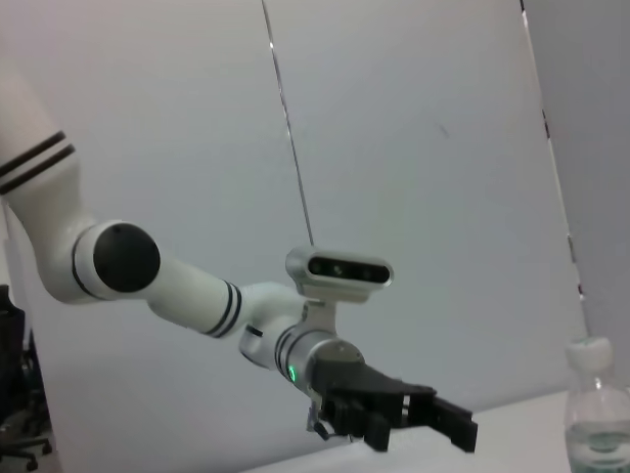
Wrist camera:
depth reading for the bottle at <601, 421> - 474 millimetres.
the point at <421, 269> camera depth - 956 millimetres.
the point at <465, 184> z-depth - 973 millimetres.
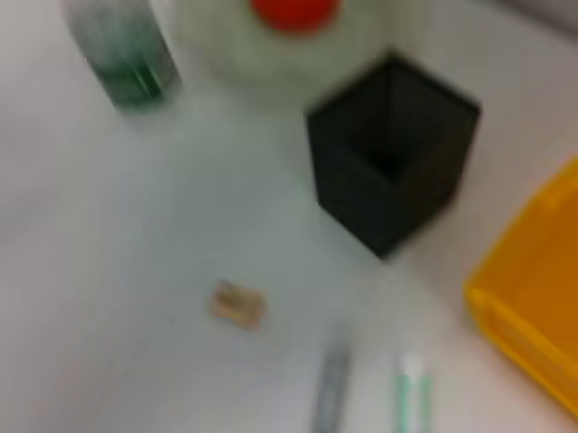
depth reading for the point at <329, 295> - 375 millimetres.
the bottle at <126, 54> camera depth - 431 millimetres.
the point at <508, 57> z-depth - 478 millimetres.
